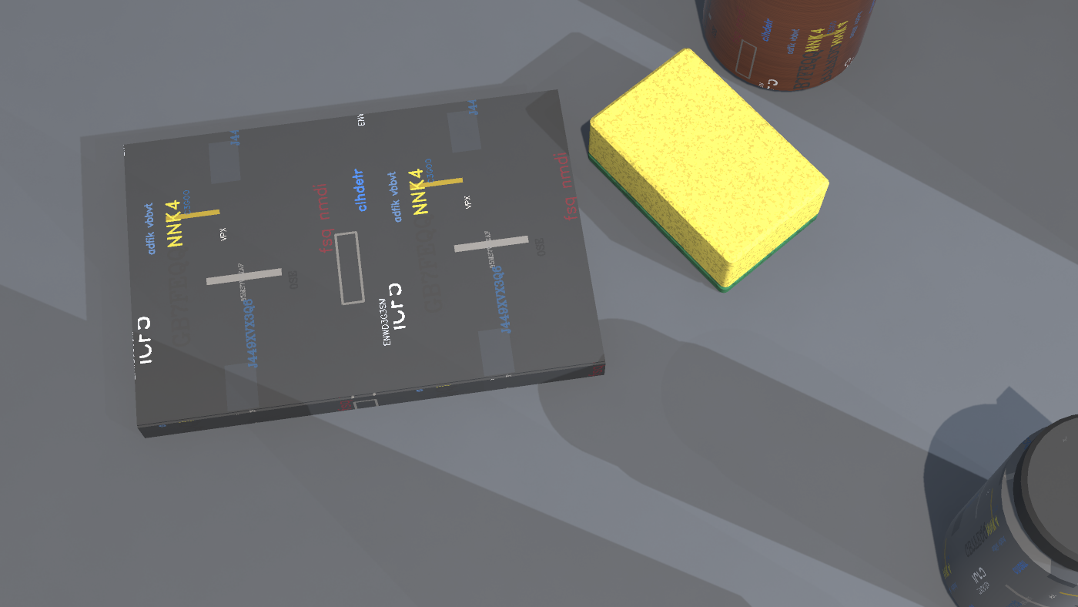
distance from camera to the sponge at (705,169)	76.3 centimeters
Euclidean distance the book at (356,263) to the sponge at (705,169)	17.7 centimeters
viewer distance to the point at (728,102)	77.8 centimeters
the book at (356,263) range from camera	76.8 centimeters
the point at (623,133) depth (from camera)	77.1 centimeters
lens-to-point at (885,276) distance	78.3 centimeters
